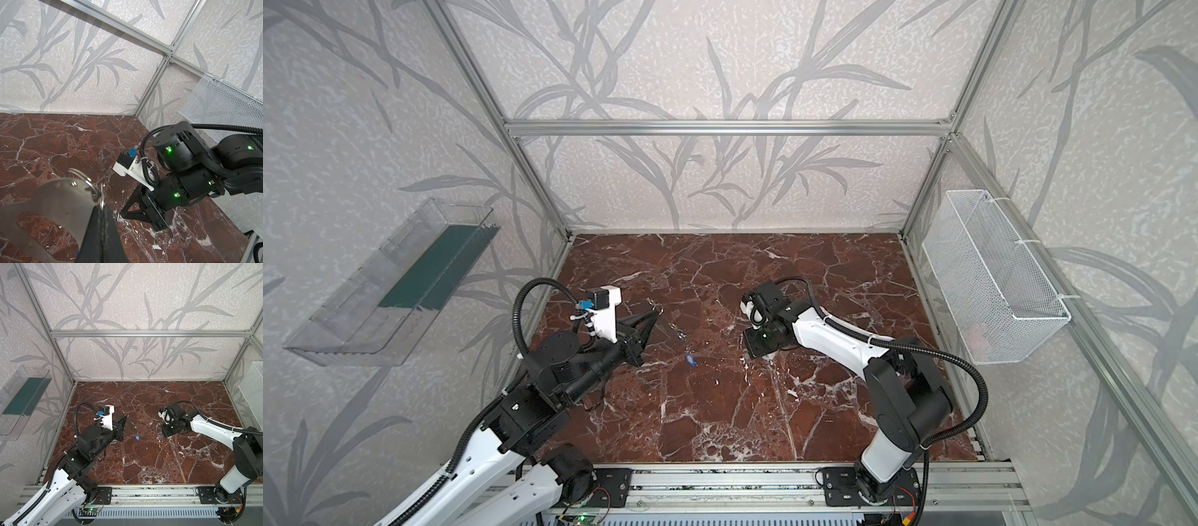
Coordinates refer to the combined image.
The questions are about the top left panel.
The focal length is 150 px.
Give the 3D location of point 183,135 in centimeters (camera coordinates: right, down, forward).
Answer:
(8.2, 0.6, 26.4)

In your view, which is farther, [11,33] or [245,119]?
[245,119]

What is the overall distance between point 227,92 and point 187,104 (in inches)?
5.85

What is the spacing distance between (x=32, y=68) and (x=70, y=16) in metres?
0.21

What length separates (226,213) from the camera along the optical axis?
2.368 feet

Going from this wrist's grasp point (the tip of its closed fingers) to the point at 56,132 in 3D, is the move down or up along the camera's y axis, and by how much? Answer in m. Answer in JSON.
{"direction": "up", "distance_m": 0.047}

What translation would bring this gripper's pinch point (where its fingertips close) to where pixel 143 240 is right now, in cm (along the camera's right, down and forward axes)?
(4.6, 22.1, 31.5)

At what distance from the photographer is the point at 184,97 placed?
83.3cm

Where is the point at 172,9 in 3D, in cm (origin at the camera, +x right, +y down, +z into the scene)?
(17.4, -50.8, 70.4)

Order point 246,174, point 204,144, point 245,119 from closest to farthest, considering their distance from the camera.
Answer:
1. point 246,174
2. point 204,144
3. point 245,119

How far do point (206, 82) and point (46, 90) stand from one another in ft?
2.27

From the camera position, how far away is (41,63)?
48.4 cm

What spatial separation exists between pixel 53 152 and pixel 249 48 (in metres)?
0.82

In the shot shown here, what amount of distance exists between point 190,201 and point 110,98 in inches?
24.75

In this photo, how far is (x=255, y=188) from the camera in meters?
0.24

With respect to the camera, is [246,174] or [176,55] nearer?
[246,174]

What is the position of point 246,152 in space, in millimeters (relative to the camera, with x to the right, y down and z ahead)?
(162, 28, 255)

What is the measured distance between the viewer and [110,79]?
734mm

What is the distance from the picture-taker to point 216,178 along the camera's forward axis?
0.901 feet

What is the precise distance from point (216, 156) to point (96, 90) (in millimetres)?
584

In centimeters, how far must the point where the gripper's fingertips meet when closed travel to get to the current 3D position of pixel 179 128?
21.7

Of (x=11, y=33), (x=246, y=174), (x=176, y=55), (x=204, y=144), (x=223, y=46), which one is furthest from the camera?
(x=176, y=55)

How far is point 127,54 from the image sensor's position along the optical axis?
0.70m

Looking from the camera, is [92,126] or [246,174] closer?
[246,174]

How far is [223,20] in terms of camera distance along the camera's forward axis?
0.72 m

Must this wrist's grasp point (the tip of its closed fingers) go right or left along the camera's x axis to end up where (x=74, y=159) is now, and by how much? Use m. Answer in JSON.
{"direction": "left", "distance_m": 0.174}

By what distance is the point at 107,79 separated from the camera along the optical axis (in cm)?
72.4
